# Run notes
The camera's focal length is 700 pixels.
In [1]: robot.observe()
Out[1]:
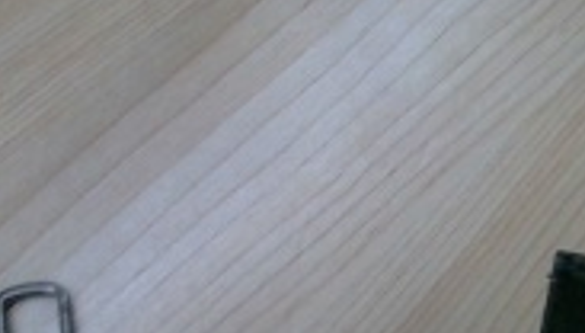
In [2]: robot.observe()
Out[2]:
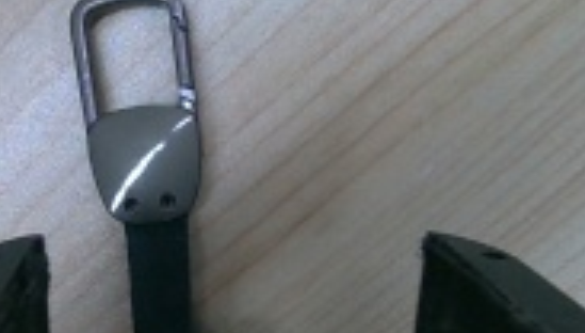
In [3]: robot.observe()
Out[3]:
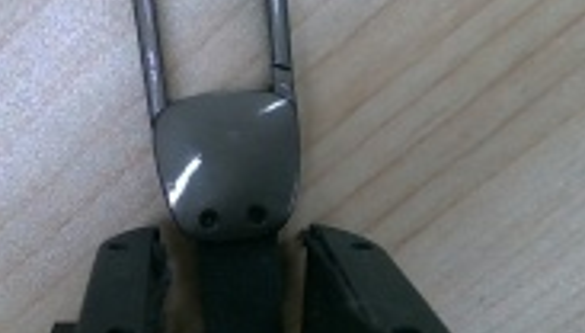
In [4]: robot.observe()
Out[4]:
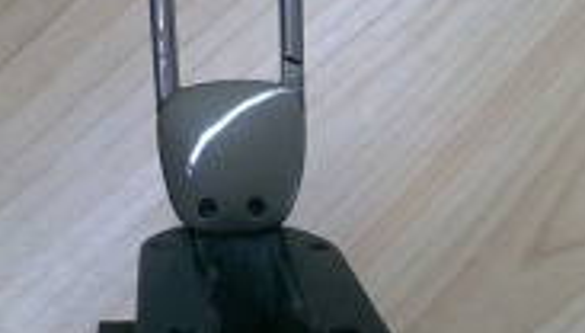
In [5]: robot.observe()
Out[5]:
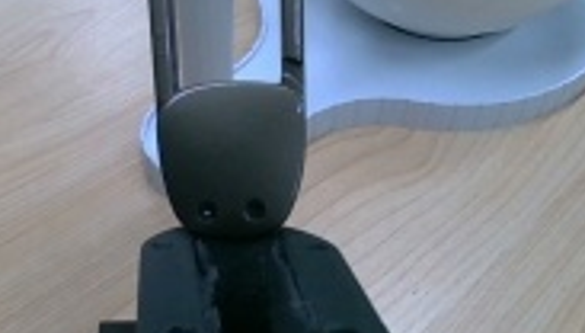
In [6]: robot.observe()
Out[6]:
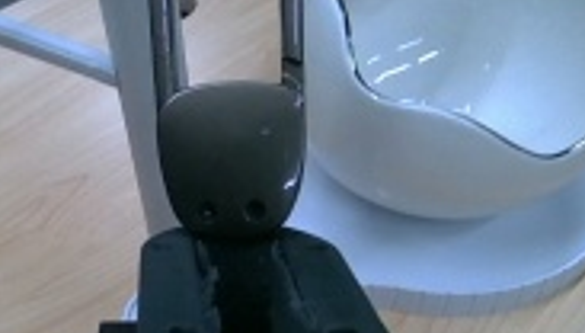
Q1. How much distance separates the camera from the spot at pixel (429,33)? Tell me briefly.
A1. Around 13.9 inches.

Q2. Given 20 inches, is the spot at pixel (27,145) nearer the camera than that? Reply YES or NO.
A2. YES

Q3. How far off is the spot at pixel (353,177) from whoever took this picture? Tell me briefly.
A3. About 11.4 inches from the camera.

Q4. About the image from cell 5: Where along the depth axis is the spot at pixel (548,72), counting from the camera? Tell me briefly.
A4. 12.9 inches.

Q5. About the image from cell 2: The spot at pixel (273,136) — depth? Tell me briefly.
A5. Looks like 5.3 inches.

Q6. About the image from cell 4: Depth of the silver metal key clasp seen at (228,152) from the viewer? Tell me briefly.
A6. Looks like 4.0 inches.

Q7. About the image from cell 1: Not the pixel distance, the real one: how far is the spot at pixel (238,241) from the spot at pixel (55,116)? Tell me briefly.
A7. Roughly 2.6 inches in a straight line.

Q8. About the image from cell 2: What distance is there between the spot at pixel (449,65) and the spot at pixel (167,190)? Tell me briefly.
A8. roughly 2.2 inches

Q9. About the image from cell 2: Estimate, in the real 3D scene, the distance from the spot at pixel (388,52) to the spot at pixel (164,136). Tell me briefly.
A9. The distance is about 1.7 inches.

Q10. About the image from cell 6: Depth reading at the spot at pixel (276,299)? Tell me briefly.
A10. Close to 3.8 inches.

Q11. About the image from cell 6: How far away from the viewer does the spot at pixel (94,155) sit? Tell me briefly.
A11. I'd say 14.4 inches.

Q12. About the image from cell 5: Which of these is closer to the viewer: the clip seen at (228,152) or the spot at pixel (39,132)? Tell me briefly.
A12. The clip seen at (228,152), it seems.

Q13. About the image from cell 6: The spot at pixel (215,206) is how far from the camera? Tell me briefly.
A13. The spot at pixel (215,206) sits about 4.2 inches away.

